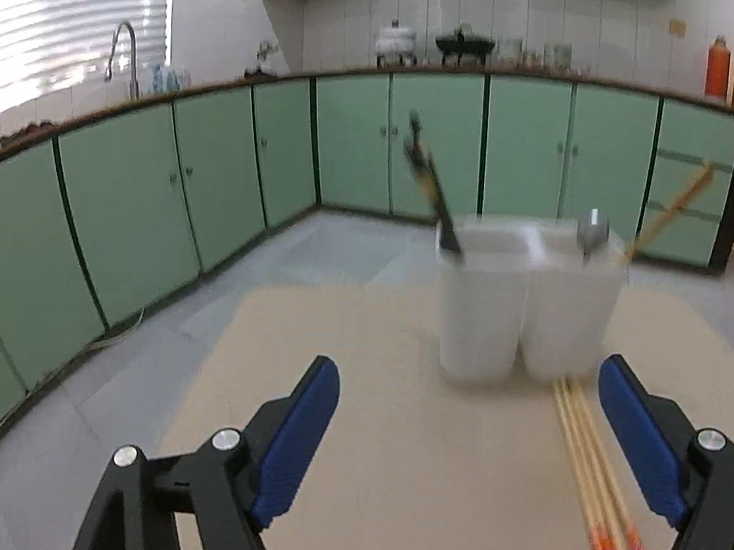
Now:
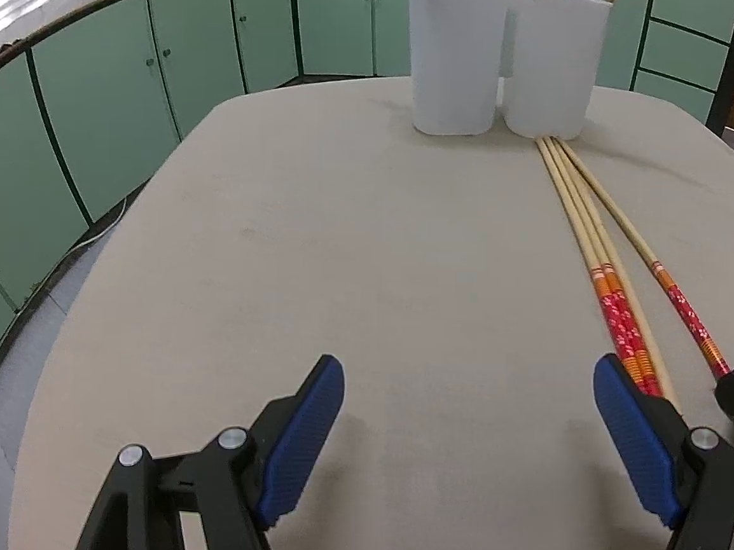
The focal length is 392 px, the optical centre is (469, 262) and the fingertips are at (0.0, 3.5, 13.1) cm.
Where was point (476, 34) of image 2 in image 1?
[498, 308]
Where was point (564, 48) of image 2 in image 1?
[578, 313]
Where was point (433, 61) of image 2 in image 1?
[458, 329]
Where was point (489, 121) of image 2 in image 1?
[508, 366]
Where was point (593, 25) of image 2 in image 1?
[605, 290]
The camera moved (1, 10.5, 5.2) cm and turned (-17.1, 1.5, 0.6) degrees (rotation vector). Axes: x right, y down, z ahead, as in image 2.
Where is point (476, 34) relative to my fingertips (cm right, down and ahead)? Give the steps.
In image 1: (498, 308)
Lens distortion: too large to triangulate
Depth by eye ≈ 24.0 cm
Right of the camera ≈ 0.5 cm
Down from the camera ≈ -15.8 cm
From the fingertips = (right, down, depth) − fingertips = (0.5, -15.8, 24.0) − (0.0, 3.5, 13.1) = (0.5, -19.3, 10.9) cm
Would the fingertips close on that exact spot? no
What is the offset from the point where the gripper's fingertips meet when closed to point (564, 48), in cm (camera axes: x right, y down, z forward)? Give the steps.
In image 1: (578, 313)
Lens distortion: too large to triangulate
Depth by eye ≈ 24.8 cm
Right of the camera ≈ 6.9 cm
Down from the camera ≈ -15.5 cm
From the fingertips = (right, down, depth) − fingertips = (6.9, -15.5, 24.8) − (0.0, 3.5, 13.1) = (6.9, -19.0, 11.7) cm
Would the fingertips close on that exact spot? no
